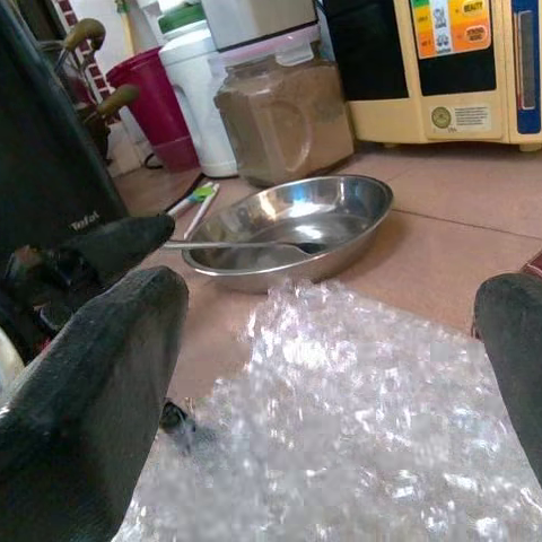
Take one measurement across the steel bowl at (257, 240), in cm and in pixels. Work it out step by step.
Actual size ≈ 14.7 cm
Edges: (183, 257), (386, 213)
Size in pixels = √((386 − 183)² + (257 − 213)²) = 208 px
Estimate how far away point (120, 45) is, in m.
0.769
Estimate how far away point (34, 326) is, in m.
0.210
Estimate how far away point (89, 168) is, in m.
0.402
